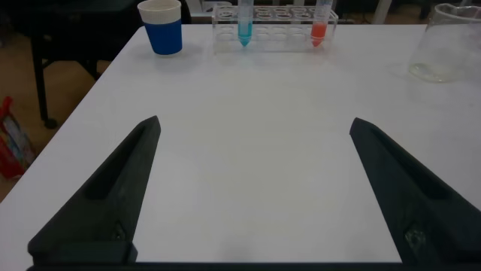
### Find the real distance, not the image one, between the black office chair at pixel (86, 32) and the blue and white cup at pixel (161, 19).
~722 millimeters

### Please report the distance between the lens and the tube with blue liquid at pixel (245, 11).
446 millimeters, roughly.

